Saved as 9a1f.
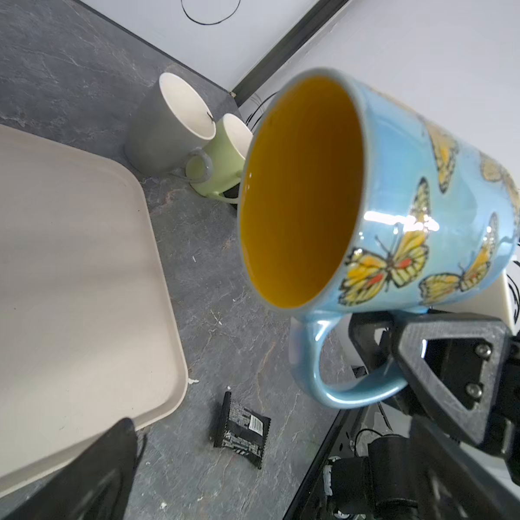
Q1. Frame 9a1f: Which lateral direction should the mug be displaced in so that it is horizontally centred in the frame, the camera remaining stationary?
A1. left

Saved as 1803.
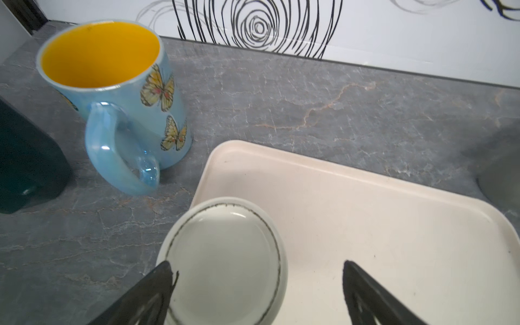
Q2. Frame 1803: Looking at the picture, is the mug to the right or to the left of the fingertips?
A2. left

